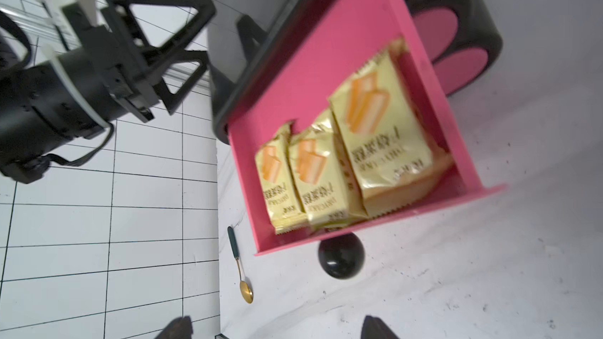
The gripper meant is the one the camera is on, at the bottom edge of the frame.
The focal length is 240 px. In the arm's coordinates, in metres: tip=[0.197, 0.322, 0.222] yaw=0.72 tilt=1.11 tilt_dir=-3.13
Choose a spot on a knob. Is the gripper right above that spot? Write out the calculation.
Knob: pixel (341, 256)
Going straight down, the gripper lands at: (476, 282)
Gap right in the picture ≈ -0.024 m
Gap up in the picture ≈ 0.024 m
Picture right, in the arm's axes = (cos(yaw), sin(yaw)) = (cos(0.72), sin(0.72)) = (0.752, 0.659)
Picture up, in the arm's axes = (-sin(yaw), cos(yaw)) = (-0.659, 0.752)
Move = gap right · picture right + gap up · picture up = -0.024 · (0.752, 0.659) + 0.024 · (-0.659, 0.752) = (-0.034, 0.002) m
New position = tip + move = (0.197, 0.322) + (-0.034, 0.002) = (0.163, 0.324) m
Length of the move = √((-0.034)² + 0.002²) = 0.034 m
Lined up (within 0.02 m)? 0.034 ≥ 0.02, so no
